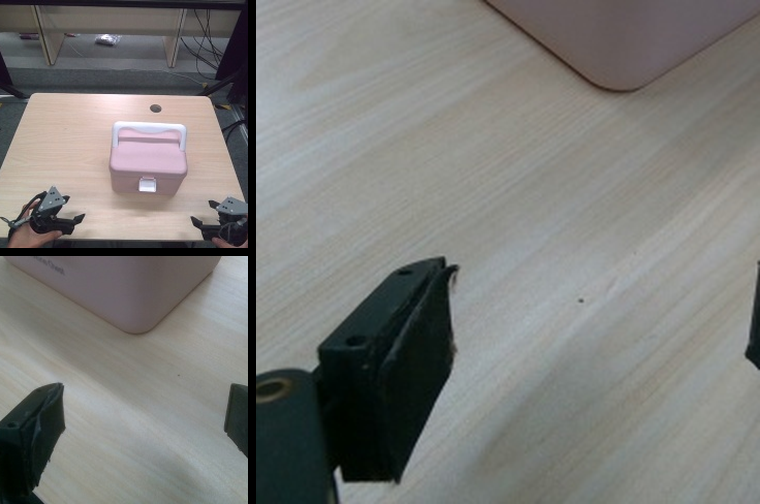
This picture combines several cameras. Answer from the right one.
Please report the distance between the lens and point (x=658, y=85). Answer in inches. 8 in
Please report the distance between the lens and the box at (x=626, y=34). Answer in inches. 7 in
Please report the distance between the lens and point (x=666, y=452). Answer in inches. 5 in
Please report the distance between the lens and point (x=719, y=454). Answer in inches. 5 in
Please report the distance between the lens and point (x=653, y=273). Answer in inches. 6 in
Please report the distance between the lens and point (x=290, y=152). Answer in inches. 8 in
